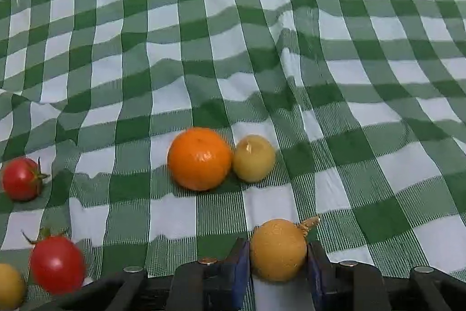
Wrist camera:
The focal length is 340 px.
Question: Which arrow key, left or right, moves a cursor on this image from the red fruit seen at [23, 178] toward the tan fruit seen at [253, 161]?
A) right
B) left
Answer: A) right

Question: If the tan fruit seen at [253, 161] is to end up where the red fruit seen at [23, 178] is now, must it go right or left in the camera view?
A) right
B) left
Answer: B) left

